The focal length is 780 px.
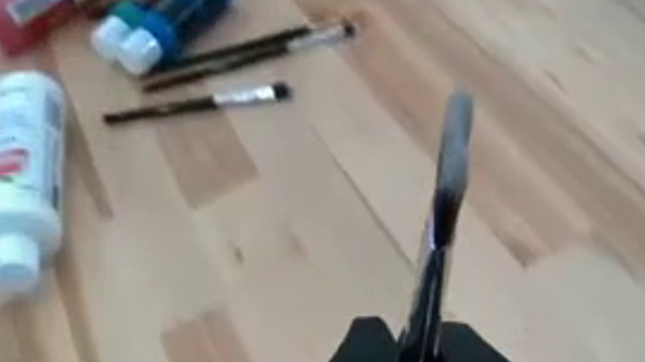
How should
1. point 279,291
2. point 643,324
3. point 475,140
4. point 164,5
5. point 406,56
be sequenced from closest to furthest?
1. point 643,324
2. point 279,291
3. point 475,140
4. point 406,56
5. point 164,5

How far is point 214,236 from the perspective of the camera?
0.450 metres

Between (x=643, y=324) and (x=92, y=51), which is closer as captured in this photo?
(x=643, y=324)

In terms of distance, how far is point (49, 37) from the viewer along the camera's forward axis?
0.638m

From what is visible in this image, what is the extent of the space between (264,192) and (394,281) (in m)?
0.106

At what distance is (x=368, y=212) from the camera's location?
43.5cm

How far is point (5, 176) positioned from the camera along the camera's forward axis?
1.479ft

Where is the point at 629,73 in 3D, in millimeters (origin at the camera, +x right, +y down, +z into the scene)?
(182, -64, 462)

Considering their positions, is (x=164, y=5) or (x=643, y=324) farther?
(x=164, y=5)

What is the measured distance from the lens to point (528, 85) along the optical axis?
0.474 meters

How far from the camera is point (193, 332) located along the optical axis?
40.7 centimetres

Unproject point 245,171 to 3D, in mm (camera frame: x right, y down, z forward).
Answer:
(-47, -5, 480)

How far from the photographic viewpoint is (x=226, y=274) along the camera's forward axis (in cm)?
42.8

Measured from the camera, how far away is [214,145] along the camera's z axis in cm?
50.2

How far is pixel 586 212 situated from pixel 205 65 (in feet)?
0.947

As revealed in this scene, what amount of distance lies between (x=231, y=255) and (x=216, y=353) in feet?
0.207

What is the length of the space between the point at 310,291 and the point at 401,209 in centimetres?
6.9

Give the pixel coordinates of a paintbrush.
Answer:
[451, 197]
